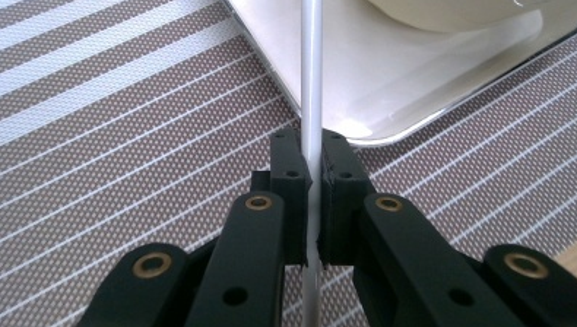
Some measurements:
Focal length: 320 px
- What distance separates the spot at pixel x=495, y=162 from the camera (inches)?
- The spot at pixel x=495, y=162 sits 5.4 in from the camera.
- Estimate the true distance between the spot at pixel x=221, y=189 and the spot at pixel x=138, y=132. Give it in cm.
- The straight-line distance between the spot at pixel x=221, y=189 and the spot at pixel x=138, y=132 is 4.4 cm.
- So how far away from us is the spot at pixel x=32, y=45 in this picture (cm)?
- Looking through the camera, the spot at pixel x=32, y=45 is about 14.2 cm away.
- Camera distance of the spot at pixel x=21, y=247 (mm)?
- Seen from the camera, the spot at pixel x=21, y=247 lies at a depth of 117 mm.
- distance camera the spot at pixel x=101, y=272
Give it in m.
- The distance between the lens and the spot at pixel x=101, y=272 is 0.116 m.
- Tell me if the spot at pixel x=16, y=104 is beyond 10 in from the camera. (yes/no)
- No.
